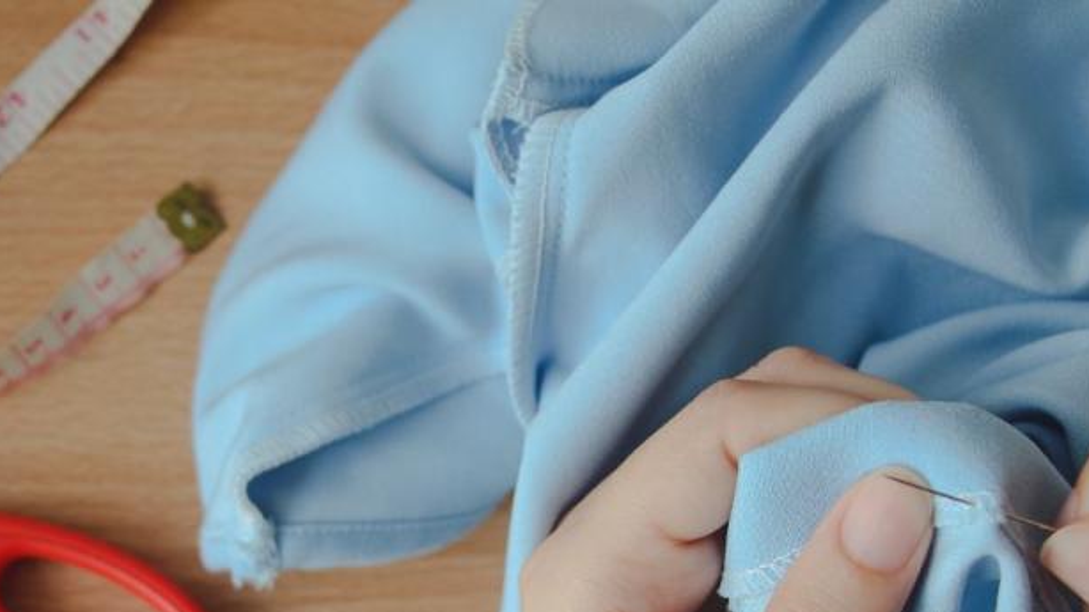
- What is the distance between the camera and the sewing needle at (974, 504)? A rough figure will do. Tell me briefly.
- The sewing needle at (974, 504) appears at a camera distance of 36 centimetres.
